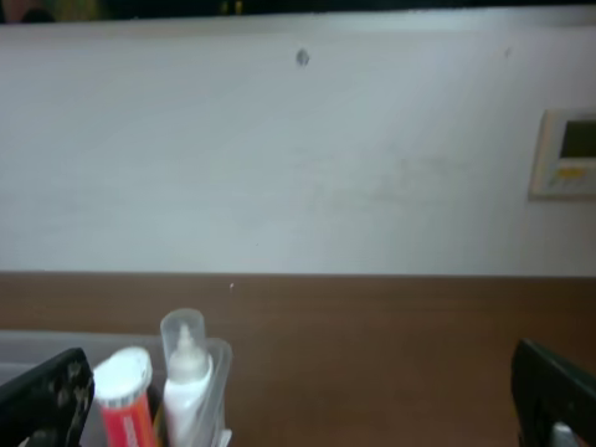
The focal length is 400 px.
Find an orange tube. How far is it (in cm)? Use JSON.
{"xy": [122, 400], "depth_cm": 23.2}
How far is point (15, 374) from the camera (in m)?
0.371
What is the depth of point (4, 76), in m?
0.597
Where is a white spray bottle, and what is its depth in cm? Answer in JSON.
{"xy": [186, 374], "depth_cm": 29.1}
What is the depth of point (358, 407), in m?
0.396
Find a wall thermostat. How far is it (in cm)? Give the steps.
Position in the image: (587, 149)
Opposite edges: (586, 109), (586, 195)
Size in pixels = 195 - 109 = 86 px
Actual size ~ 12.4 cm
Depth = focal length * actual size / size in pixels = 400 * 12.4 / 86 = 57.7 cm
